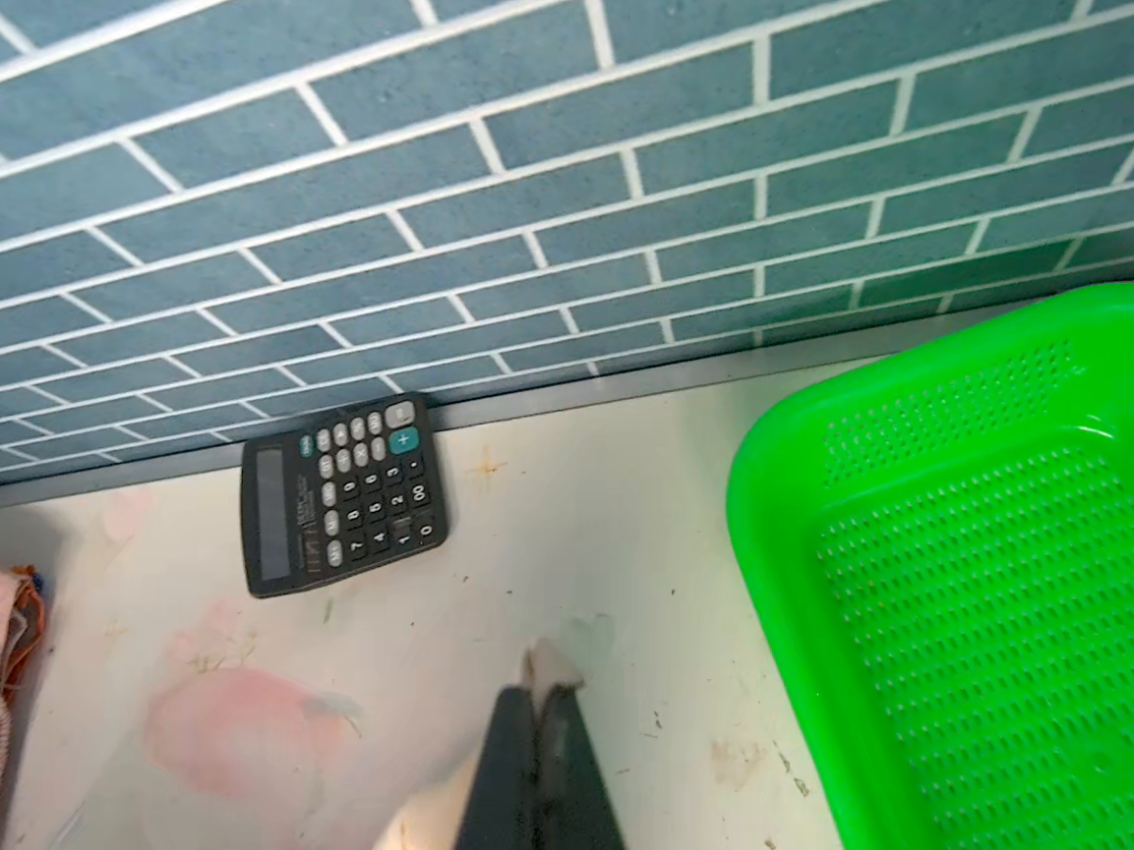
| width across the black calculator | 14.6 centimeters |
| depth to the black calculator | 49.3 centimeters |
